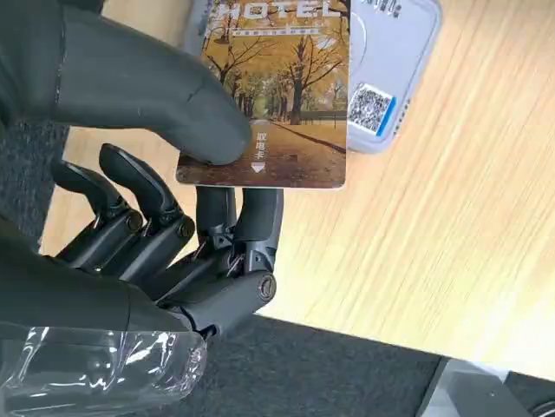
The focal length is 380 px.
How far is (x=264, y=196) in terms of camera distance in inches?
5.42

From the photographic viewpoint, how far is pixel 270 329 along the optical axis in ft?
3.889

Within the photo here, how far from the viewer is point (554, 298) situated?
0.339 m

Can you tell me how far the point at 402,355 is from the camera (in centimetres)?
139.9

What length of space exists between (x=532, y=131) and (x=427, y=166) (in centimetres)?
8.5

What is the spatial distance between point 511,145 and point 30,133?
0.944 meters

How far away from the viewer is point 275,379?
4.069 feet

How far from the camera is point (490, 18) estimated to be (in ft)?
0.802

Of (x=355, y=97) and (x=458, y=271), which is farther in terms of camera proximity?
(x=458, y=271)

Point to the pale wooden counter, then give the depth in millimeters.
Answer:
(481, 243), 299 millimeters

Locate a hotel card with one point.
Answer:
(277,96)

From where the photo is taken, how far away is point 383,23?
200mm

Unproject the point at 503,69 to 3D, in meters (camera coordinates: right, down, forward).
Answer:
(0.146, -0.091, 0.258)

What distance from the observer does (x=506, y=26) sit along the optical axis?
249mm

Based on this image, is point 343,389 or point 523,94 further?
point 343,389

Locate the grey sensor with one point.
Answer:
(386,69)

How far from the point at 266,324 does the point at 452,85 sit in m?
1.036

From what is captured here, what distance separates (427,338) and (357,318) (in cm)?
7.0

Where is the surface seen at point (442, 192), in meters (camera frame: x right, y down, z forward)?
(0.114, -0.011, 0.273)

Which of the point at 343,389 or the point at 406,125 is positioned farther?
the point at 343,389
